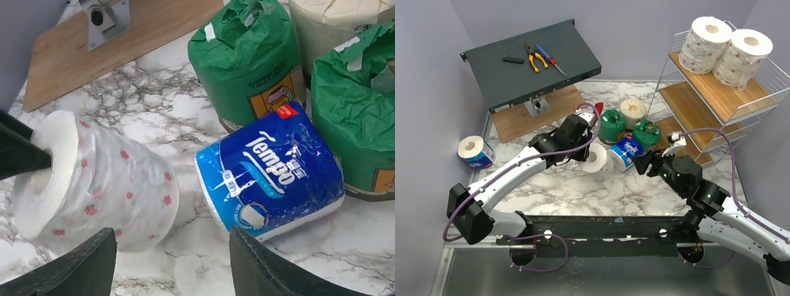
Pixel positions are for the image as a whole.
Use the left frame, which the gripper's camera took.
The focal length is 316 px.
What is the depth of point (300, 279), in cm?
8.4
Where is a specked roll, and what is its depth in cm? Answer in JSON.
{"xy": [106, 184], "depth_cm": 24.4}
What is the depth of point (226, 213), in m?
0.273
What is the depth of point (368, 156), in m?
0.232
